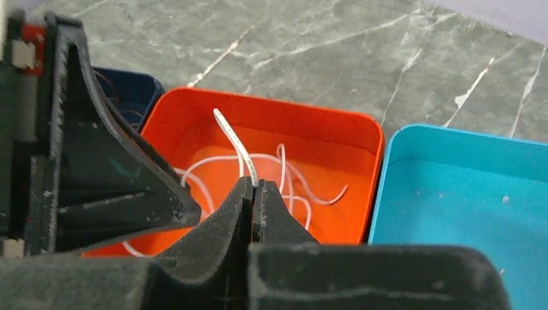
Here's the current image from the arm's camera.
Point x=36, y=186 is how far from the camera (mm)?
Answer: Close to 162 mm.
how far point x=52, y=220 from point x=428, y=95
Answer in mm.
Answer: Around 307 mm.
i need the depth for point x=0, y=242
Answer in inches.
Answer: About 6.4 in from the camera.
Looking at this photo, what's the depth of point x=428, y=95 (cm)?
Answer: 35.8 cm.
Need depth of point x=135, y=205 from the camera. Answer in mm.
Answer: The depth is 201 mm.
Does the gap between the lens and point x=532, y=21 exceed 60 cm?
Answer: No.
